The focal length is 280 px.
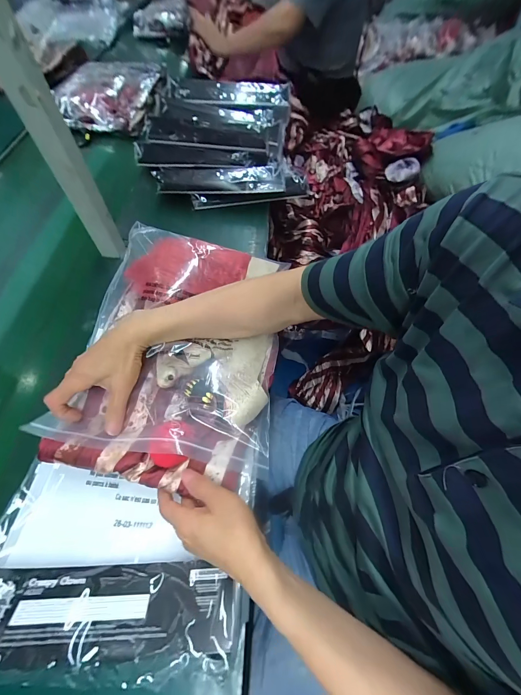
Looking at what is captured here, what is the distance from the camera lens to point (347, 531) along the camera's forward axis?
0.35m

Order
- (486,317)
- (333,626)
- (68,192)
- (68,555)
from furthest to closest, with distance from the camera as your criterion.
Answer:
(68,192) > (68,555) > (333,626) > (486,317)

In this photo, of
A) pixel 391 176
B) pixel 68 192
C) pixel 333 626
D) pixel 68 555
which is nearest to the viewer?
pixel 333 626

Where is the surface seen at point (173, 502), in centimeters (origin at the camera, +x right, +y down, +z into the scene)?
(-10.0, 17.9, 32.3)

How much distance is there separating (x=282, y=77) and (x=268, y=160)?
0.82 metres

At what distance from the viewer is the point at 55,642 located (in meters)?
0.27

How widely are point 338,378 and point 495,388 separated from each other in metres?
1.02

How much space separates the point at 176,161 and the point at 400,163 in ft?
2.49

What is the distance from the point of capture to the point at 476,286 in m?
0.21

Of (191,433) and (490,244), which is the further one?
(191,433)

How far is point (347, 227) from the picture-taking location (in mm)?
851

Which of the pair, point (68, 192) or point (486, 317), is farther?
point (68, 192)

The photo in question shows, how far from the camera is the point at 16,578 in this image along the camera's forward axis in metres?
0.31

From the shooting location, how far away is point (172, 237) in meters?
0.47

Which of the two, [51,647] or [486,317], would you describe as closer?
[486,317]

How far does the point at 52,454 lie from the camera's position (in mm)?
337

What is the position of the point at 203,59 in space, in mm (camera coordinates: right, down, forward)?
(-208, -1050, 1016)

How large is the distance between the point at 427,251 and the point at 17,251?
2.147ft

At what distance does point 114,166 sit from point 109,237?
58.3 centimetres

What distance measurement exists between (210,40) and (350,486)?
1561 millimetres

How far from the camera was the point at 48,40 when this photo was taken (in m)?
1.07

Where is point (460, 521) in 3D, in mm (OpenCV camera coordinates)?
(143, 124, 199)

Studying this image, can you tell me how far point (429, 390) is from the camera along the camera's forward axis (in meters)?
0.24
